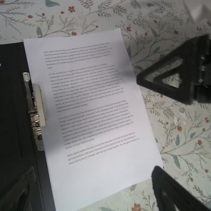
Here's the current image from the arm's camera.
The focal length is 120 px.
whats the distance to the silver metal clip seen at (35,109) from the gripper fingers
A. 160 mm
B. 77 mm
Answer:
A
